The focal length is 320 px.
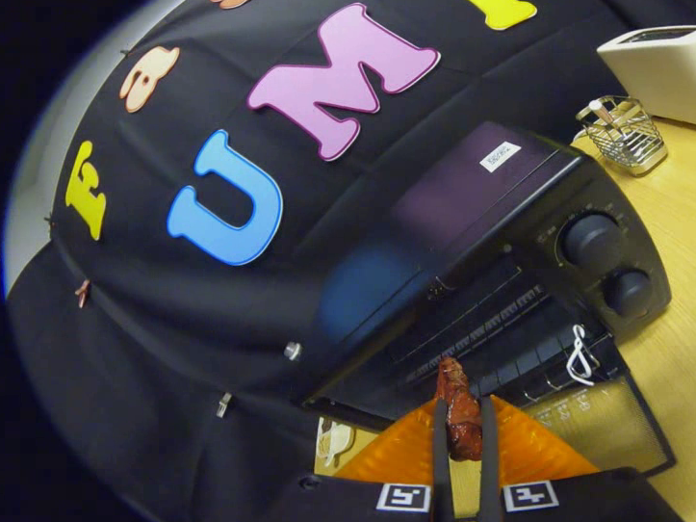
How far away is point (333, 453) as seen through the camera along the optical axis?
1.671 ft

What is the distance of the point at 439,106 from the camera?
22.26 inches

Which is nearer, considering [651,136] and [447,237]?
[447,237]

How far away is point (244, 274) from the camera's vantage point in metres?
0.827

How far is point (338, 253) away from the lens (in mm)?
769

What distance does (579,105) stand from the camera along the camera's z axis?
47.6 cm

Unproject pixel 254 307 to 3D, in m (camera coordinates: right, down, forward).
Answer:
(-0.269, 0.140, 0.850)

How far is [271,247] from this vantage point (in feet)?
2.594

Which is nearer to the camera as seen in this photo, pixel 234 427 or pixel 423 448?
pixel 423 448

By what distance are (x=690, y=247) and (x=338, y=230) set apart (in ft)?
2.209

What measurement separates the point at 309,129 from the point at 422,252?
56.5 cm

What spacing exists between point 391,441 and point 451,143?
643 millimetres

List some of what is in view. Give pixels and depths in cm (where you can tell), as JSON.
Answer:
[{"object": "lowered door", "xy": [606, 426], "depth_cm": 15.5}, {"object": "open toaster oven", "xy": [509, 270]}]

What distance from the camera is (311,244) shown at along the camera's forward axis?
2.529ft

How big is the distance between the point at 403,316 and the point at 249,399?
2.882ft

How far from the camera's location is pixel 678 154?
0.209 meters

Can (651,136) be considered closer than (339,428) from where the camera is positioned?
Yes

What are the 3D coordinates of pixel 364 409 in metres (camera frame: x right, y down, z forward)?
(0.006, 0.173, 0.294)
